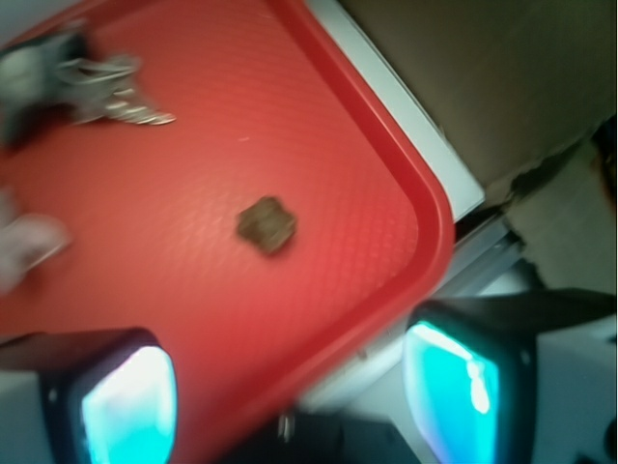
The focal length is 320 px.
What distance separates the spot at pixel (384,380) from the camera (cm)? It's about 19.2 centimeters away.
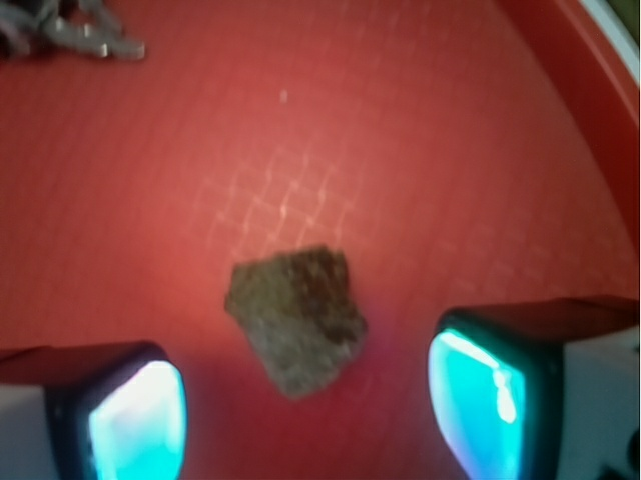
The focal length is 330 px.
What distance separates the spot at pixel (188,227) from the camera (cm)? It's about 9.4 centimeters away.
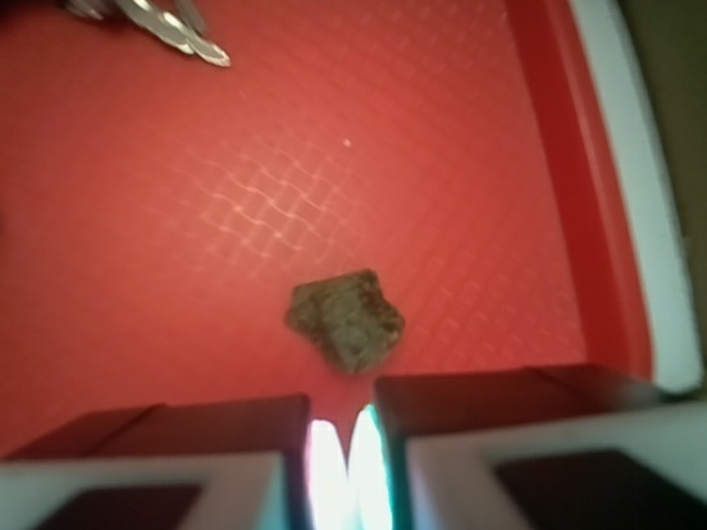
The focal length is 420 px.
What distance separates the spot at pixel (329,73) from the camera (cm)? It's about 15.2 centimeters away.
